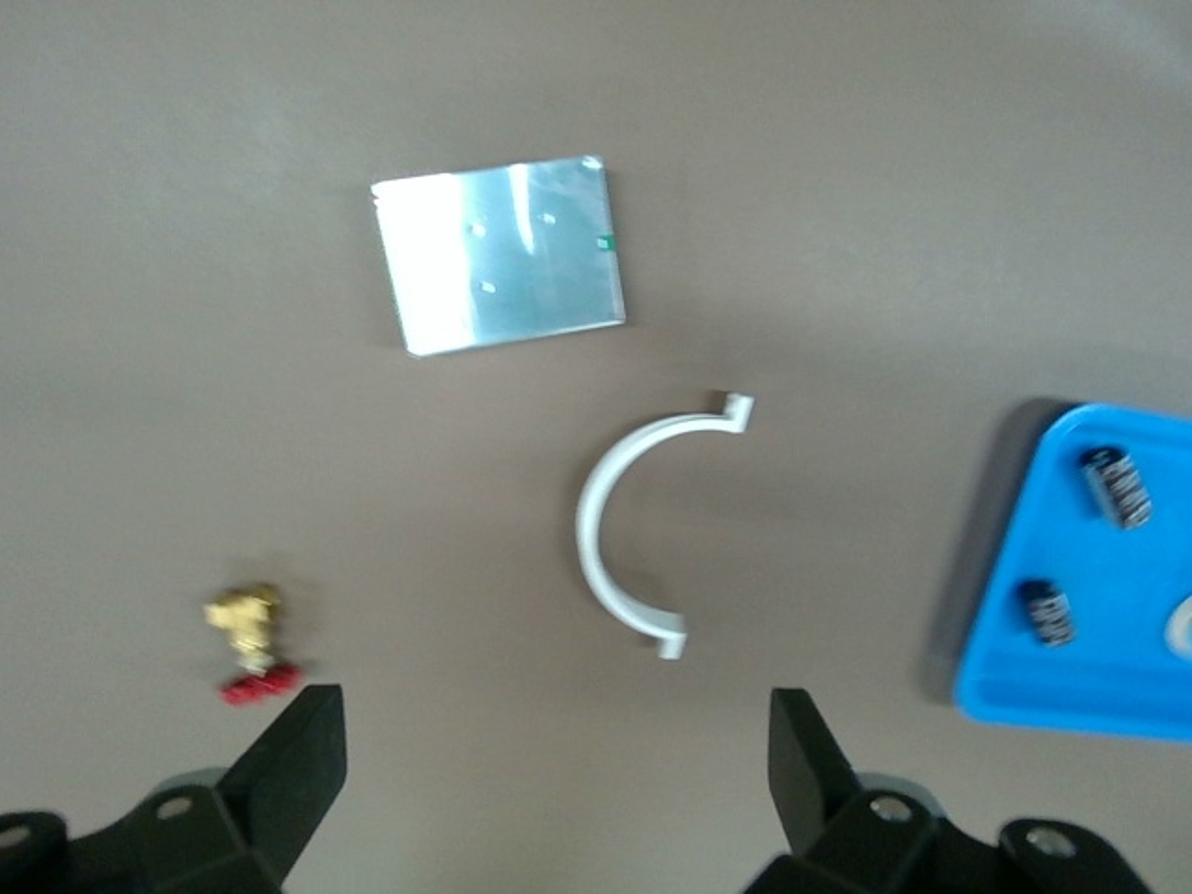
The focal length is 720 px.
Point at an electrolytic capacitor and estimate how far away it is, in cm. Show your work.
Location: (1110, 474)
Edges: (1098, 447), (1137, 526)
Span in the image = √((1137 − 1098)² + (526 − 447)²) = 88 px
True span ≈ 6.5 cm
Depth = focal length × true span / span in the image = 720 × 6.5 / 88 = 53.2 cm
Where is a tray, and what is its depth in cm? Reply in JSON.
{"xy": [1114, 680], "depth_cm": 61.0}
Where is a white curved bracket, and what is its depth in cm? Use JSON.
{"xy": [663, 624], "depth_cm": 52.4}
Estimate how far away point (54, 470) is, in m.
0.462
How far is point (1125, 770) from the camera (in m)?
0.647
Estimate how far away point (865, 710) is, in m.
0.593
